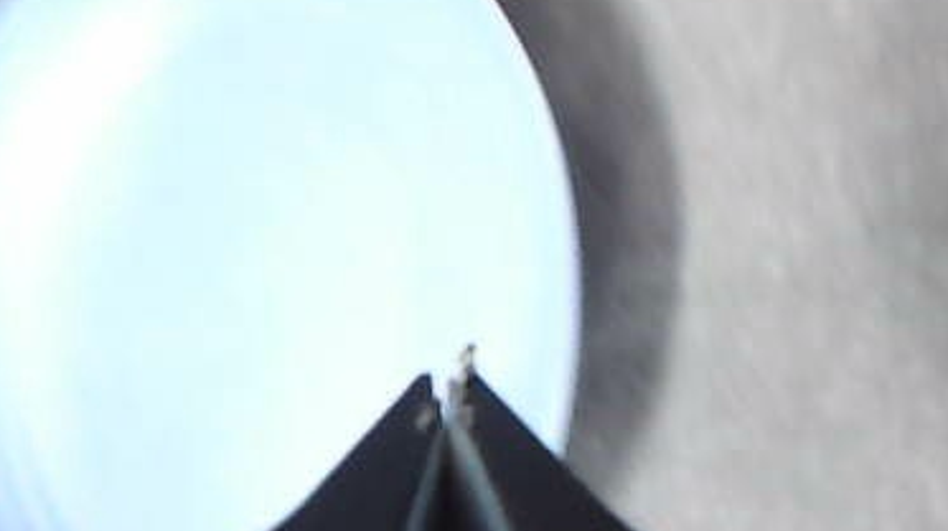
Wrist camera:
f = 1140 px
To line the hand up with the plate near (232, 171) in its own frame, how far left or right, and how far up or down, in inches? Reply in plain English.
The gripper should go 2.1 inches left and 1.0 inches down.
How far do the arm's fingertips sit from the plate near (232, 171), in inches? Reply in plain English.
approx 6.6 inches
